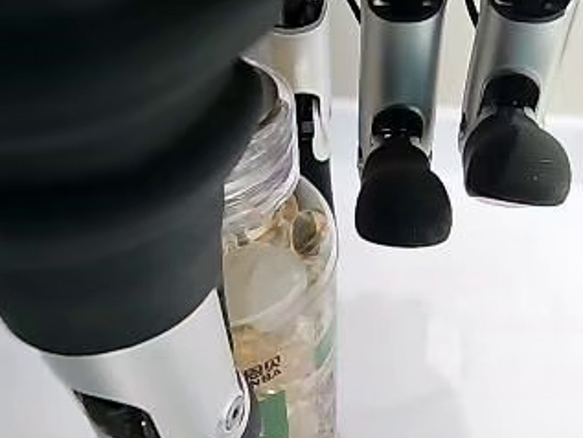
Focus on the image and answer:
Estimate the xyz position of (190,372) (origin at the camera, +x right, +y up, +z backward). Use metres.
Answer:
(-0.014, -0.022, -0.080)

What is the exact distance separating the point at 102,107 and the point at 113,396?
0.042m

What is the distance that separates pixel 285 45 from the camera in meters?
0.124

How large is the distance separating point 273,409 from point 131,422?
0.129ft

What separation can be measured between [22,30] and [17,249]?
0.064 feet

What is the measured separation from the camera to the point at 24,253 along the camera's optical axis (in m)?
0.055

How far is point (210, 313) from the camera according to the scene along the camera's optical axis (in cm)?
7.9

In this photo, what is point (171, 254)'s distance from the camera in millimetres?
66

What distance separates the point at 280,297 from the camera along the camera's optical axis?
10.7 centimetres

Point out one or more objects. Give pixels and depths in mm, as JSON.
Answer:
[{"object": "bottle", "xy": [263, 398], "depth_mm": 110}]

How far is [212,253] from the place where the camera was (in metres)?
0.074

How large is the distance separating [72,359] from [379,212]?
62 mm

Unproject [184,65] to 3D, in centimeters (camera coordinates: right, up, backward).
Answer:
(-0.9, 1.3, -5.3)

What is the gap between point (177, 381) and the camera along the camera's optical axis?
0.079 meters

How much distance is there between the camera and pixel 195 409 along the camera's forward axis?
0.085 metres
